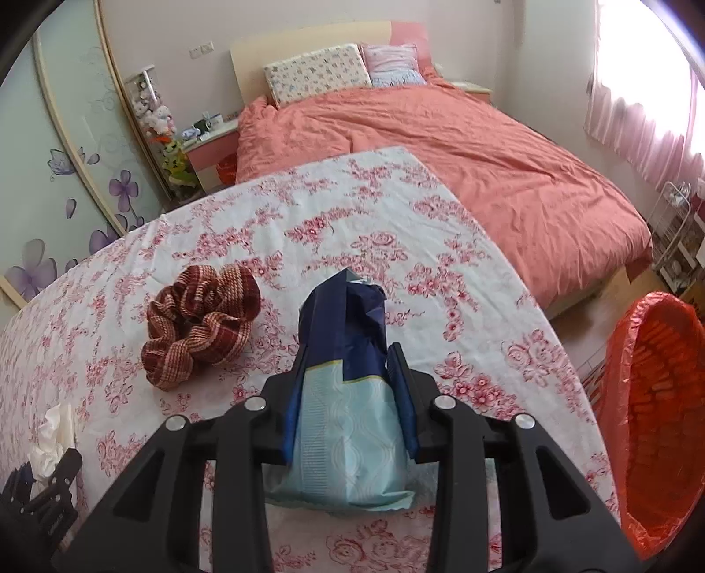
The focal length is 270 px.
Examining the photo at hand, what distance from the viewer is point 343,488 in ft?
0.20

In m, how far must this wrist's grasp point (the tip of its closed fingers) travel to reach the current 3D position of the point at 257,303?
0.07

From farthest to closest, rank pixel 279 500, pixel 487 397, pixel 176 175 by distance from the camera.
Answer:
1. pixel 176 175
2. pixel 487 397
3. pixel 279 500

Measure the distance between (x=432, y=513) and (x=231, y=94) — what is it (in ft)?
7.35

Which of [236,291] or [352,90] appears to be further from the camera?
[352,90]

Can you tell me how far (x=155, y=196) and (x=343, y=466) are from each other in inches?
91.17

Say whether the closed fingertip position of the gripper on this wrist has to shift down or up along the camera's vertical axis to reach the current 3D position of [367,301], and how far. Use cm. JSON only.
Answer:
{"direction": "up", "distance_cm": 3.1}

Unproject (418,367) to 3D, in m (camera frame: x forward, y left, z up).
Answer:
(0.141, -0.037, -0.043)

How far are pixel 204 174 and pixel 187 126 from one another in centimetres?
49.8

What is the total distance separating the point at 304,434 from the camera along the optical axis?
76 millimetres

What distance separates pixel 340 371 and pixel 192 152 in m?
1.92

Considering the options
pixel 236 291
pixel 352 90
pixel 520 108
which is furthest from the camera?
pixel 520 108

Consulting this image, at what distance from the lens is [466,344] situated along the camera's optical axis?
0.14m

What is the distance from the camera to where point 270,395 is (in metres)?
0.08

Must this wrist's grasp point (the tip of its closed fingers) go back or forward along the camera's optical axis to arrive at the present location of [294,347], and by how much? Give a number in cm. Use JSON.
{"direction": "forward", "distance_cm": 2.7}

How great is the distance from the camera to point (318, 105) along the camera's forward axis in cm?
131.4

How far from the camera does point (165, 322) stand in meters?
0.15

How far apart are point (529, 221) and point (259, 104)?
1.66 meters

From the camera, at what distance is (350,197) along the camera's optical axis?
242mm

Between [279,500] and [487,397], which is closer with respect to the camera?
[279,500]

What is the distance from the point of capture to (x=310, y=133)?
1.03 meters

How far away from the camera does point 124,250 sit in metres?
0.26

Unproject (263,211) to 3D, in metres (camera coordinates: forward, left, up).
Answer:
(0.246, 0.084, 0.074)

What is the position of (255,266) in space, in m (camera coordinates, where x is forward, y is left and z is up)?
(0.201, 0.074, 0.017)

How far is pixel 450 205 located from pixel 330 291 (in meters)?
0.16

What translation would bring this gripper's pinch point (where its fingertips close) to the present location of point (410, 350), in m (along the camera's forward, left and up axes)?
(0.018, -0.033, 0.001)

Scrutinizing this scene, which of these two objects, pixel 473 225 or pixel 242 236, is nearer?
pixel 473 225
